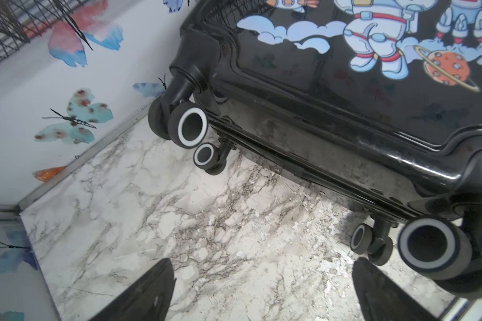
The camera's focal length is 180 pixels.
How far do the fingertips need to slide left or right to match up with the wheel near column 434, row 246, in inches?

right 6.4

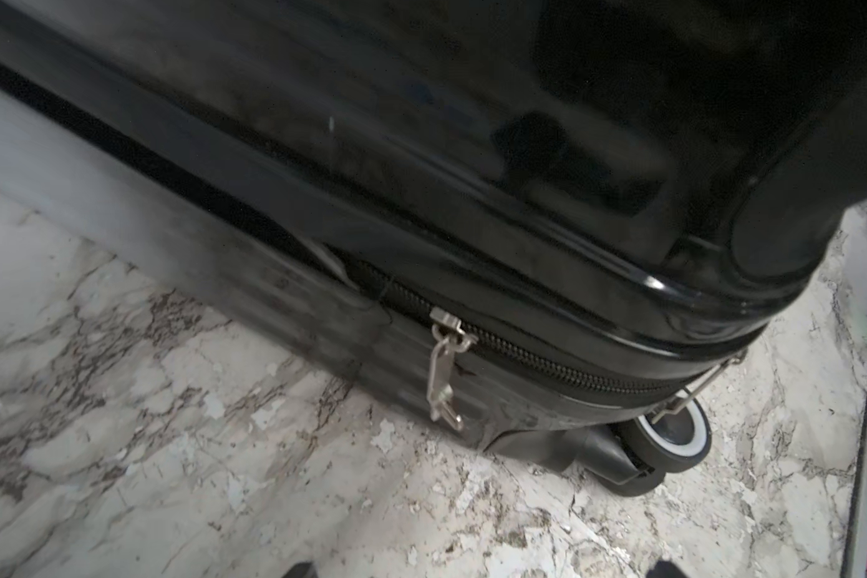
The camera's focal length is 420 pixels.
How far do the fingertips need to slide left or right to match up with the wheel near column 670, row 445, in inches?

right 3.8

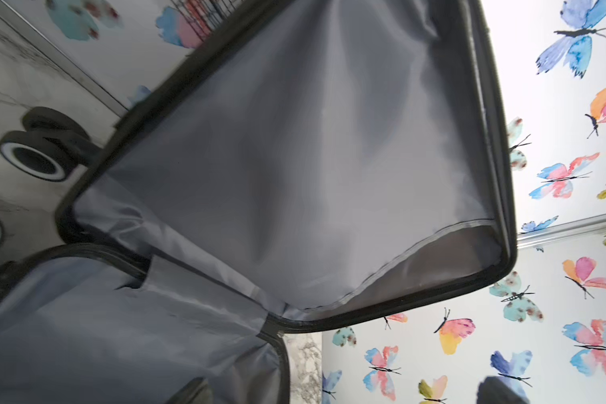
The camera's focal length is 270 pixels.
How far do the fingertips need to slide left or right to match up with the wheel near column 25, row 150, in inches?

left 12.1

